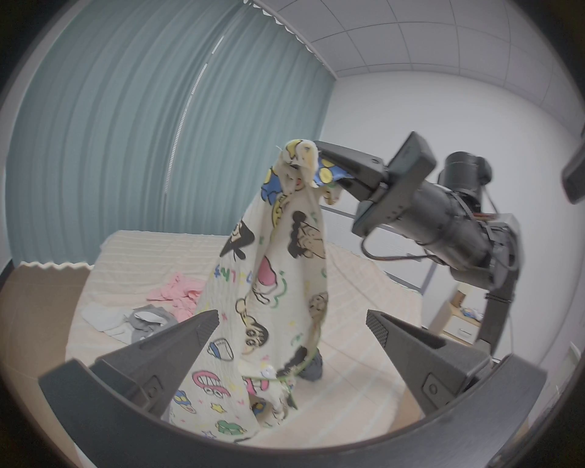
Along the camera's viewing axis, the surface at (182, 262) is 69.9 centimeters out.
Judging by eye, the surface at (409, 123) is 121.1 centimeters from the camera.
The surface at (371, 270) is at a depth of 118.5 centimeters.
The distance between the lens and the surface at (249, 92) is 116.7 centimeters.
The depth at the surface at (405, 111) is 121.2 centimeters.
Of the surface at (171, 136) and the surface at (394, 249), the lower depth value goes to the surface at (171, 136).
